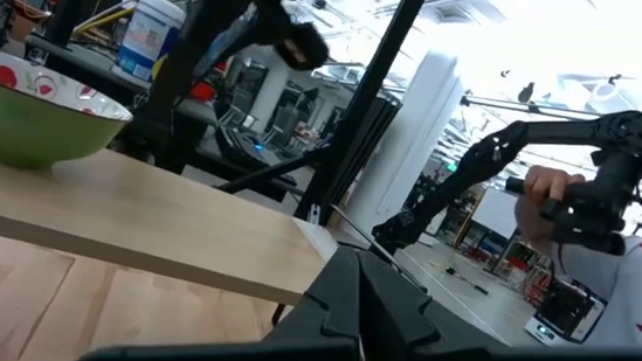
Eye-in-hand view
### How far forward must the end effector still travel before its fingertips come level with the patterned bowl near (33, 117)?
roughly 157 millimeters

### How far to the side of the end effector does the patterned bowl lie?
206 millimeters left

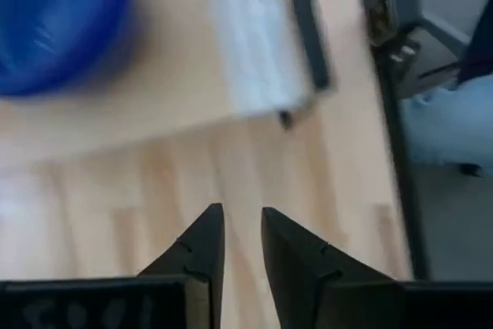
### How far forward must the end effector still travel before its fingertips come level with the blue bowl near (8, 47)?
roughly 94 millimeters

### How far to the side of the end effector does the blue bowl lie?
138 millimeters left

